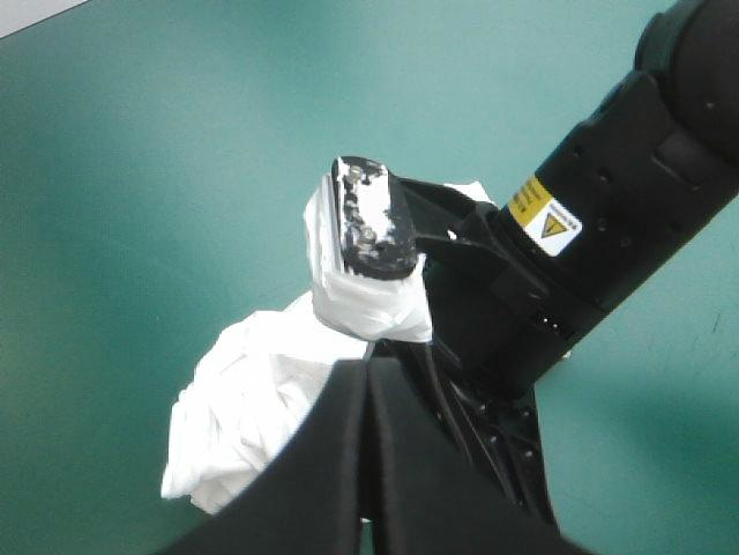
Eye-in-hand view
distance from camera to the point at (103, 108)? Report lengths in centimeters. Approx. 49.0cm
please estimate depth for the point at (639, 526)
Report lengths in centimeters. Approx. 37.8cm
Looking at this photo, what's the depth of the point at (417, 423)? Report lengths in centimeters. Approx. 8.9cm
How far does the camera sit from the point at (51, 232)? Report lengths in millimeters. Approx. 450mm
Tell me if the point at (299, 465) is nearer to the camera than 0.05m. No
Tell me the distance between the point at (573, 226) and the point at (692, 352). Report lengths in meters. Approx. 0.276m
